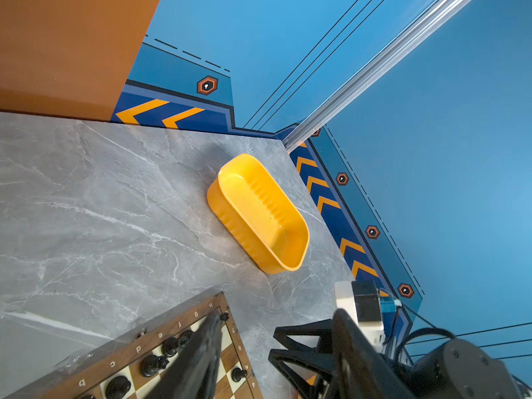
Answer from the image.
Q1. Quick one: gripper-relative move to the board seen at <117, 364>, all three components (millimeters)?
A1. 171 millimeters left, then 174 millimeters down, then 80 millimeters forward

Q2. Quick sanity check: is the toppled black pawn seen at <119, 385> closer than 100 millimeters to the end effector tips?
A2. No

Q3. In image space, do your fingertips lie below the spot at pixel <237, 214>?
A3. Yes

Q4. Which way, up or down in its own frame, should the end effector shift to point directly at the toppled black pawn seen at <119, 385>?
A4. Down

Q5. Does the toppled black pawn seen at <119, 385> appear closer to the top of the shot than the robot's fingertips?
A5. No

